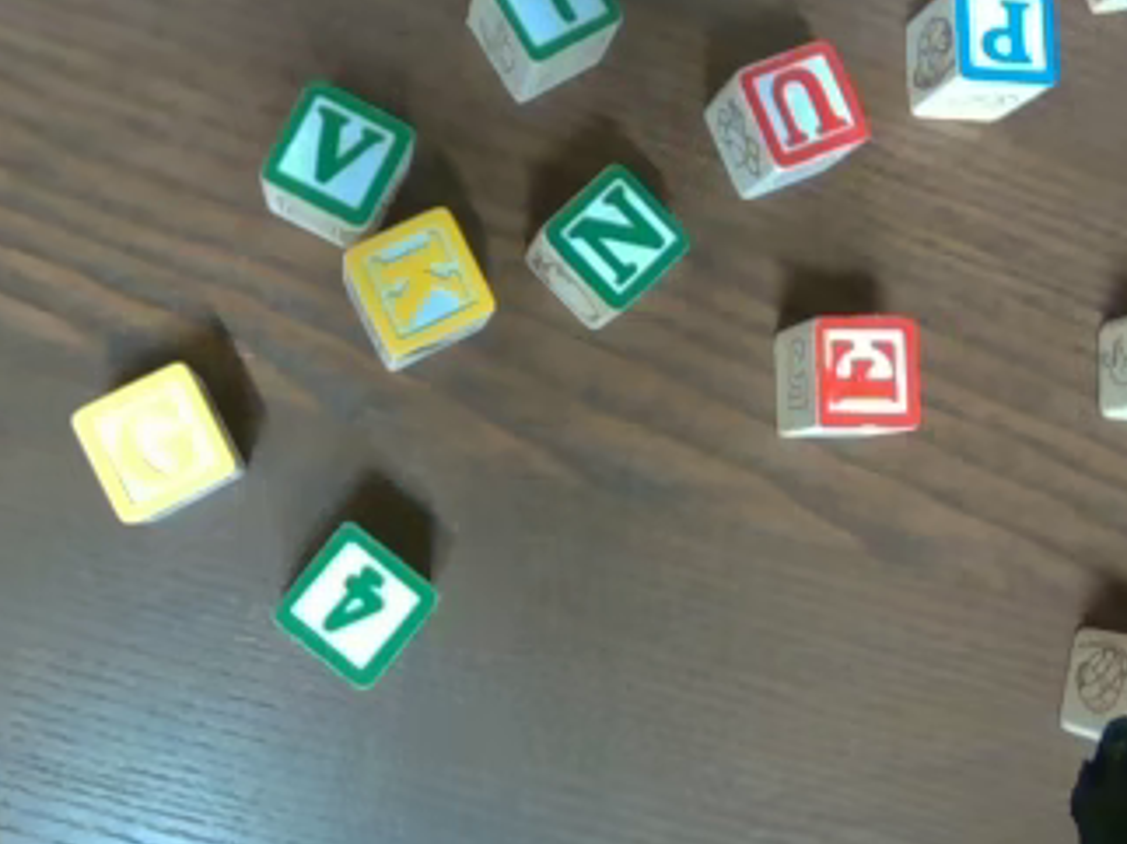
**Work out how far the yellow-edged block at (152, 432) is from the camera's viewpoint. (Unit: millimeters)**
275

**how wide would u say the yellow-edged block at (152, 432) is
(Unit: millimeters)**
30

